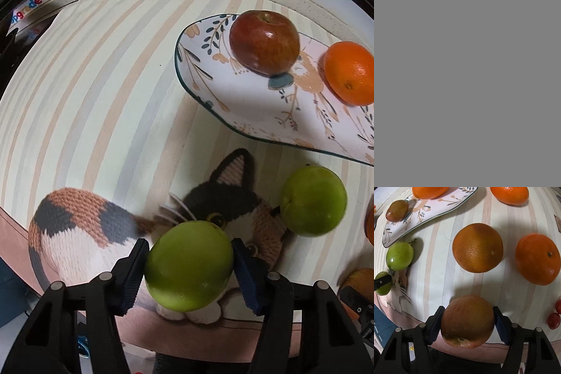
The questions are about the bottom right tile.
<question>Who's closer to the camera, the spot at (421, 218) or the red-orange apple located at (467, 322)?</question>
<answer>Should be the red-orange apple located at (467, 322).</answer>
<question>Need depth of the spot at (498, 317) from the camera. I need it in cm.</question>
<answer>I'd say 8.9 centimeters.</answer>
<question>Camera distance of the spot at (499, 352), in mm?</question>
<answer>Approximately 120 millimeters.</answer>
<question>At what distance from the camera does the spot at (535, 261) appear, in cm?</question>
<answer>Close to 6.5 centimeters.</answer>
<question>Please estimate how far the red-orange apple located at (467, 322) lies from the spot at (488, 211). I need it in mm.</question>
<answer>My estimate is 155 millimeters.</answer>
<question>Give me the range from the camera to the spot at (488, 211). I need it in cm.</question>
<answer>10.7 centimeters.</answer>
